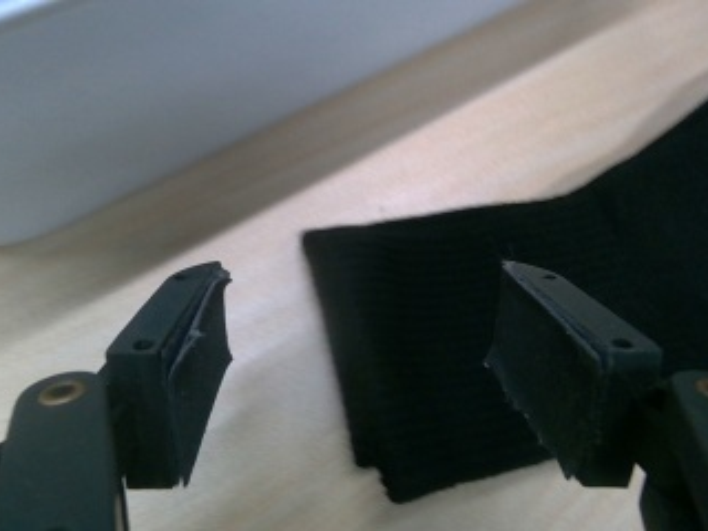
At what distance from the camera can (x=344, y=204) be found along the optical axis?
164 millimetres

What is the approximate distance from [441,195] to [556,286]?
8.5 centimetres

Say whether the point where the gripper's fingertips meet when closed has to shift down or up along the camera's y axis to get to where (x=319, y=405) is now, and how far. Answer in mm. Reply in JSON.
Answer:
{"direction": "down", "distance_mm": 33}

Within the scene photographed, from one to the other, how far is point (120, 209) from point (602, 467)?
0.144 metres

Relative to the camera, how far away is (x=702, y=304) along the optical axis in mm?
171

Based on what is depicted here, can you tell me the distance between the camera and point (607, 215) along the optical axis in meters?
0.177

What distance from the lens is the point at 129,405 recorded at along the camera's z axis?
67mm

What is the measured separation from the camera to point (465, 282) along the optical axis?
16.0cm

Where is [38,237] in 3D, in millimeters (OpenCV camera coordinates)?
(-99, -9, 142)

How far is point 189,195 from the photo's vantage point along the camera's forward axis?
0.156m

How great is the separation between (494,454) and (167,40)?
0.452ft

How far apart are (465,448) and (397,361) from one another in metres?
0.031

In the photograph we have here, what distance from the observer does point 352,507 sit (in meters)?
0.131

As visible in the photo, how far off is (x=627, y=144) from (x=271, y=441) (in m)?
0.171

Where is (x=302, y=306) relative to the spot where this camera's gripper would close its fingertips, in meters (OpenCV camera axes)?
(-0.016, 0.005, 0.035)

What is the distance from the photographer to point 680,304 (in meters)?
0.170

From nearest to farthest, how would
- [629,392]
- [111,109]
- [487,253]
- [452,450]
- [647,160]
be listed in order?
[629,392] → [111,109] → [452,450] → [487,253] → [647,160]

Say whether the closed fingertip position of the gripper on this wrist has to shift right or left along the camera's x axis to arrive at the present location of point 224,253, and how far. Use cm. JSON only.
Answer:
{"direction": "left", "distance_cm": 4.2}

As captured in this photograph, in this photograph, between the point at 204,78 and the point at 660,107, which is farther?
the point at 660,107

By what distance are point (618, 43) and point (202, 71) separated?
0.600ft

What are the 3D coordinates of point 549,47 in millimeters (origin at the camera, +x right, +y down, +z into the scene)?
(81, -91, 206)

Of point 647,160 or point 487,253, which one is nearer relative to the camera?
point 487,253

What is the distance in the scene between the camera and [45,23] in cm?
8.3

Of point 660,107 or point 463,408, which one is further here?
point 660,107

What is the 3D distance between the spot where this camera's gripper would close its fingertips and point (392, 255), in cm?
4.8

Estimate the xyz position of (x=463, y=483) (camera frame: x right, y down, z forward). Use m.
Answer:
(0.030, 0.061, 0.137)

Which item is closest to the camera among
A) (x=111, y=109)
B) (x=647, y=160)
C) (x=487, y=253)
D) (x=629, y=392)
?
(x=629, y=392)
